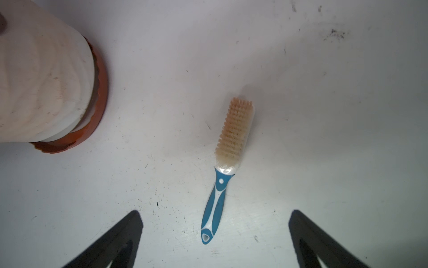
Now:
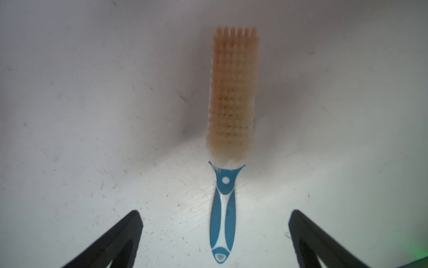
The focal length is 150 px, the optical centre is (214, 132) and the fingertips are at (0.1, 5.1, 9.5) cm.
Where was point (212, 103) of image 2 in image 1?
[222, 132]
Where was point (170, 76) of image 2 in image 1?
[204, 112]
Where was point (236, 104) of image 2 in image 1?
[234, 136]
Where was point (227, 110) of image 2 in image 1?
[229, 138]
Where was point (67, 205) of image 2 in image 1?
[121, 172]
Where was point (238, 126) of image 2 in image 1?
[233, 147]
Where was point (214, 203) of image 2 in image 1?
[210, 196]
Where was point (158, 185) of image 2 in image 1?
[179, 174]
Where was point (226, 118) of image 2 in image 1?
[227, 142]
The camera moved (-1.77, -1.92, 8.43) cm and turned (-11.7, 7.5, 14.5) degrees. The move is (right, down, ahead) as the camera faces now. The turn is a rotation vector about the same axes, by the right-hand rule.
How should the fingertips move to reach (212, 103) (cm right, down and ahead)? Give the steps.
Same point in image 1: (222, 132)
Lens distortion: small, but non-square pixels can throw off triangulation
Depth by eye ≈ 10.0 cm
Right of the camera = (x - centre x) · depth / focal length = (212 - 214) · 10.0 / 150 = -0.1 cm
Down from the camera = (y - centre y) · depth / focal length = (103 - 132) · 10.0 / 150 = -1.9 cm
Offset = (right, down, depth) - fingertips = (-0.1, -1.9, 10.0) - (0.1, 5.1, 9.5) = (-0.2, -7.0, 0.5) cm
Between the fingers? no
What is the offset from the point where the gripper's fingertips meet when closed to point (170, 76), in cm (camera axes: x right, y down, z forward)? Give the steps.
Same point in image 1: (204, 112)
Lens distortion: small
Without the rotation = (204, 112) rotated by (11.7, -7.5, -14.5) degrees = (174, 85)
Shift in y = 85 - 76 = 9 px, too small to triangulate
Depth by eye ≈ 12.8 cm
Right of the camera ≈ -3.8 cm
Down from the camera ≈ -4.5 cm
Offset = (right, down, depth) - fingertips = (-3.8, -4.5, 12.8) - (0.1, 5.1, 9.5) = (-3.9, -9.6, 3.3) cm
Between the fingers? no
